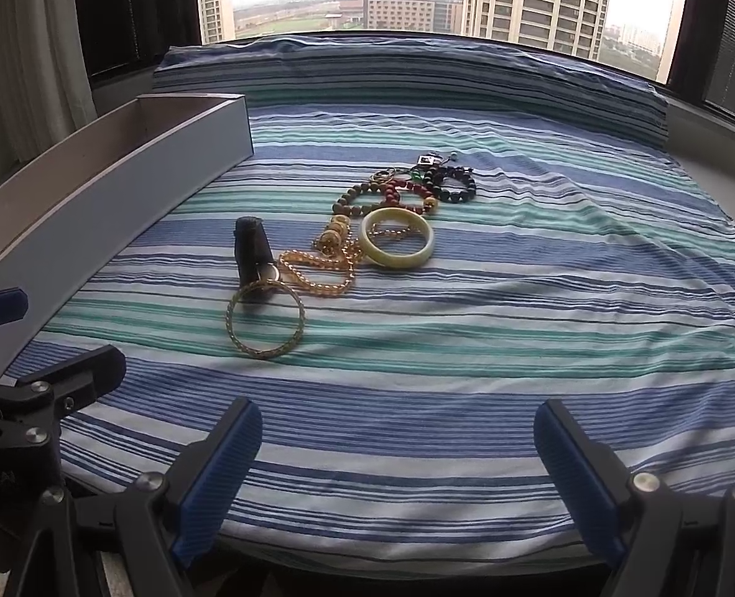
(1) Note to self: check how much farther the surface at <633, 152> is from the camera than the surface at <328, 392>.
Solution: About 32.4 cm.
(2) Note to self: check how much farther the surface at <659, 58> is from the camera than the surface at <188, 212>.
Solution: About 19.1 cm.
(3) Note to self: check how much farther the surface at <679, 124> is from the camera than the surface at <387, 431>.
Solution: About 35.7 cm.
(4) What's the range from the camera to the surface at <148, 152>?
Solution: About 37.9 cm.
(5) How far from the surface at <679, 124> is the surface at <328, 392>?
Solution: About 96.5 cm.
